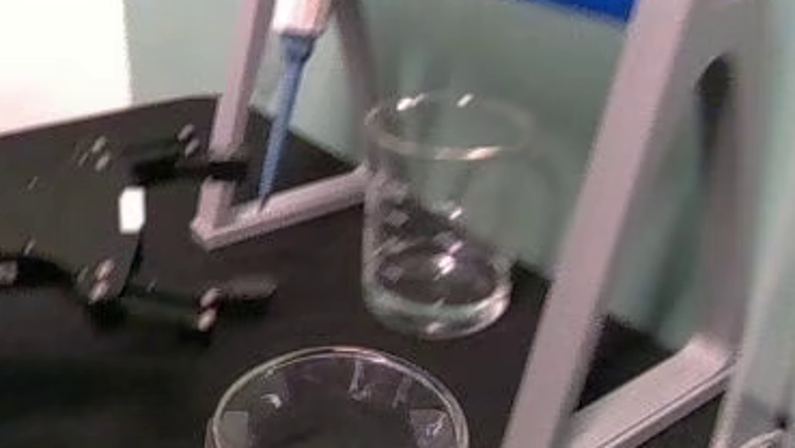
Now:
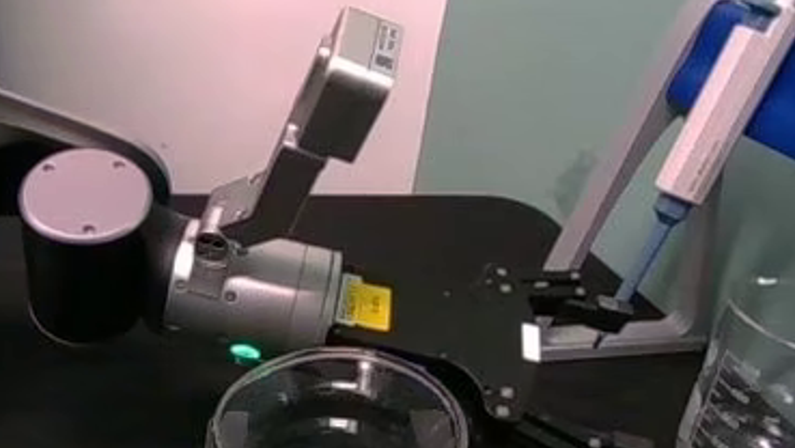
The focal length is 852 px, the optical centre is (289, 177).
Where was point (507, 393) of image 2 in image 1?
[105, 269]
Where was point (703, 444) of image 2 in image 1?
[387, 280]
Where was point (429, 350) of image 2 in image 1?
[11, 246]
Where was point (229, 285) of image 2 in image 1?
out of view
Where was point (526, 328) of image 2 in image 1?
[126, 197]
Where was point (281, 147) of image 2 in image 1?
out of view
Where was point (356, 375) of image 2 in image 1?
moved
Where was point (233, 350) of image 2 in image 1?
out of view
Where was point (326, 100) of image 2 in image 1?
out of view
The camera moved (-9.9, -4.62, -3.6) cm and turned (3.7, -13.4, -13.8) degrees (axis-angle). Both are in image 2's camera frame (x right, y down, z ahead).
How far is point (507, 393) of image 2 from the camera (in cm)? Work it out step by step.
In image 1: (105, 269)
Lens distortion: small
With the camera's turn undone = (105, 269) rotated by (-3.7, 13.4, 13.8) degrees = (282, 300)
Disparity in x = 282 - 507 = -225 px
Pixels from centre = 282 - 289 = -7 px
Depth = (focal length · move right - pixels from centre · move ahead) / disparity = (852 · (-9.9) - (-7) · (-3.6)) / (-225) = (-8434.8 - 25.2) / (-225) = -8460 / (-225) = 37.6 cm
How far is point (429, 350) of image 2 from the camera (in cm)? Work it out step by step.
In image 1: (11, 246)
Lens distortion: small
With the camera's turn undone = (11, 246) rotated by (-3.7, 13.4, 13.8) degrees = (202, 254)
Disparity in x = 202 - 429 = -227 px
Pixels from centre = 202 - 289 = -87 px
Depth = (focal length · move right - pixels from centre · move ahead) / disparity = (852 · (-9.9) - (-87) · (-3.6)) / (-227) = (-8434.8 - 313.2) / (-227) = -8748 / (-227) = 38.5 cm
